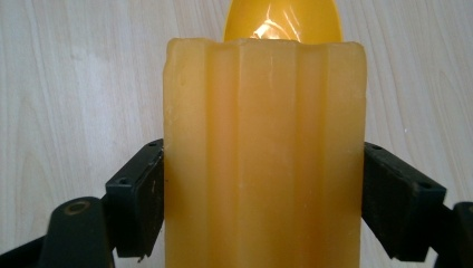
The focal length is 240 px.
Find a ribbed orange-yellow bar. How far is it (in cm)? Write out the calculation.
Location: (266, 145)
Endpoints: (164, 152), (363, 152)
Span in the image = 363 - 164 = 199 px
True span ≈ 6.6 cm
Depth = focal length · true span / span in the image = 240 · 6.6 / 199 = 8.0 cm
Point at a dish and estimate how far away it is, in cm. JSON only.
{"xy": [282, 19], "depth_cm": 16.1}
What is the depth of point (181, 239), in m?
0.081
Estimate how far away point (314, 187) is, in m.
0.079
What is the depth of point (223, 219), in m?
0.078
